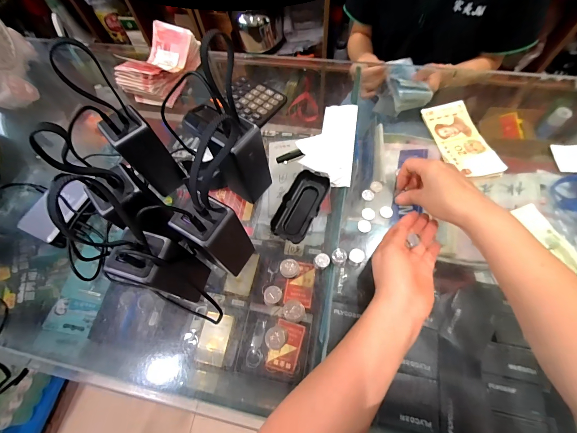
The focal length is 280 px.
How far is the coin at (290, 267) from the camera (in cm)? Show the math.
Edge pixels: (279, 268), (300, 268)
True size ~ 2.7 cm
Size in the image = 300 - 279 = 21 px
Distance from the camera = focal length * true size / size in the image = 280 * 2.7 / 21 = 36.0 cm
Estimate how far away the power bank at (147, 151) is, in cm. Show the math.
Edge pixels: (104, 121), (164, 196)
True size ~ 13.0 cm
Size in the image = sqrt((164 - 104)**2 + (196 - 121)**2) = 96 px
Distance from the camera = focal length * true size / size in the image = 280 * 13.0 / 96 = 37.9 cm
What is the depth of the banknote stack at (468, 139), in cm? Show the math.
Edge pixels: (436, 106), (484, 176)
True size ~ 13.5 cm
Size in the image = sqrt((484 - 436)**2 + (176 - 106)**2) = 85 px
Distance from the camera = focal length * true size / size in the image = 280 * 13.5 / 85 = 44.5 cm
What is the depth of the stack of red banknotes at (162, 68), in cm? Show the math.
Edge pixels: (191, 31), (134, 99)
True size ~ 16.3 cm
Size in the image = sqrt((191 - 134)**2 + (99 - 31)**2) = 89 px
Distance from the camera = focal length * true size / size in the image = 280 * 16.3 / 89 = 51.3 cm
